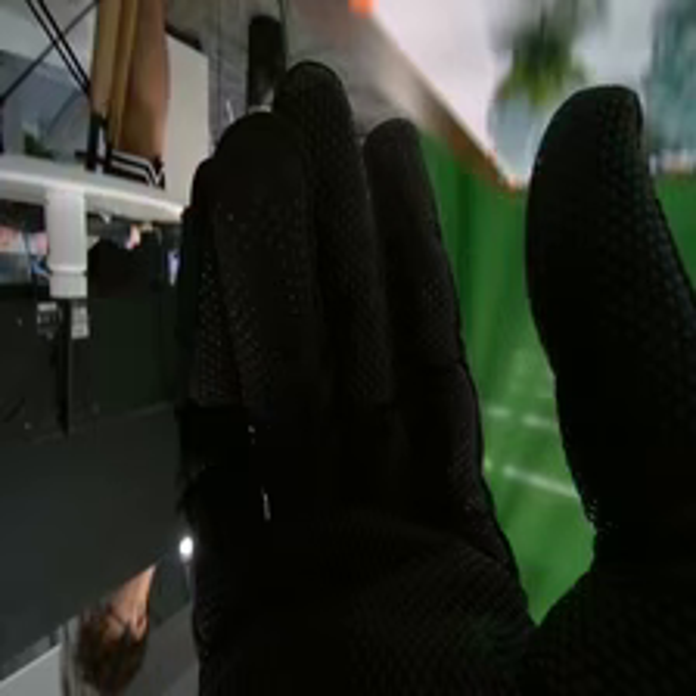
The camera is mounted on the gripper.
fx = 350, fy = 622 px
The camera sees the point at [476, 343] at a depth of 1.34 m.
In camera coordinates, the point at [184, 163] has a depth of 1.91 m.
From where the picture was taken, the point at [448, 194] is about 1.38 m away.
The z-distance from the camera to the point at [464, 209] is 1.35 m.
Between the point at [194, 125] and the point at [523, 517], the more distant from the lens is the point at [194, 125].
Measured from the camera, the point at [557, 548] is 1.22 m away.
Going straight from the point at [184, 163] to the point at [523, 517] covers 1.90 m.
